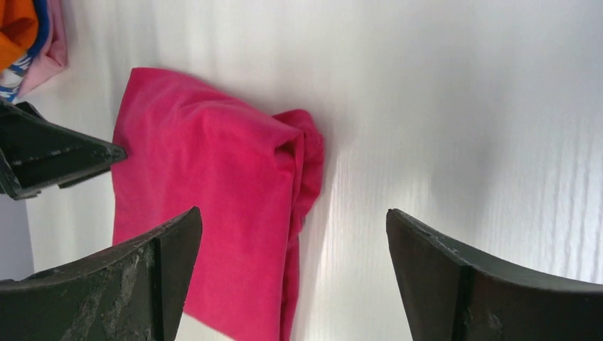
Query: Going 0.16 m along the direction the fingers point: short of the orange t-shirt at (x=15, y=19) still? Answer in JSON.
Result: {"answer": true}
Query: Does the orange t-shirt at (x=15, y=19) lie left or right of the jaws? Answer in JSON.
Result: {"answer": "left"}
